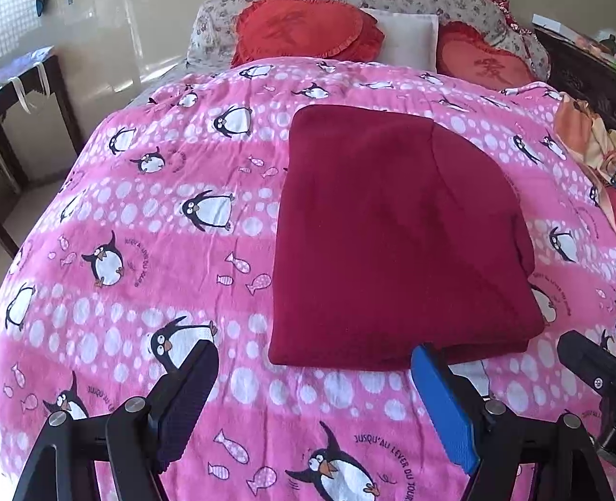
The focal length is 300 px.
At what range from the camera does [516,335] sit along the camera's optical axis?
0.516 feet

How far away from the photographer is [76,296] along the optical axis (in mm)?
200

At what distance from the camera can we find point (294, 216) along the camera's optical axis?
8.30 inches

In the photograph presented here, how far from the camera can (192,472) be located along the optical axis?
0.434 feet

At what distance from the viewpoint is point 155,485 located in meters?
0.04

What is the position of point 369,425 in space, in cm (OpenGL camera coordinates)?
(3.7, -10.4, -15.4)

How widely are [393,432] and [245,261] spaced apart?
0.17 meters

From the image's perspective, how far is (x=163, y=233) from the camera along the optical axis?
0.811ft

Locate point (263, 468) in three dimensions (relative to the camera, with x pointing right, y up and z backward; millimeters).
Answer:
(-27, -126, -138)

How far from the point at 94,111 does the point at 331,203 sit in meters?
1.75

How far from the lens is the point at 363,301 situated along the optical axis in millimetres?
169

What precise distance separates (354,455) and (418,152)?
0.782 ft

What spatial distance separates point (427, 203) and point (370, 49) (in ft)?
2.09

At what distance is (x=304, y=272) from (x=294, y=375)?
0.07m

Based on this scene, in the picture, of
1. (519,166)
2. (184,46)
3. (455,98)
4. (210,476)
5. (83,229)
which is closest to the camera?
(210,476)

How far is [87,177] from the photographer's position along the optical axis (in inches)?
12.48

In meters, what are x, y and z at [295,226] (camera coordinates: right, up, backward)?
(-0.009, 0.017, -0.206)

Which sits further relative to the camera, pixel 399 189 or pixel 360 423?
pixel 399 189

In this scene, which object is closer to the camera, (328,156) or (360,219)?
(360,219)

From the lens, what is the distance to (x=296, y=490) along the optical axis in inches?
5.07

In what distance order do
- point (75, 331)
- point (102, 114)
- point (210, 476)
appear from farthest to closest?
point (102, 114) → point (75, 331) → point (210, 476)

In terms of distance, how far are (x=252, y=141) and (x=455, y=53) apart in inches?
32.61
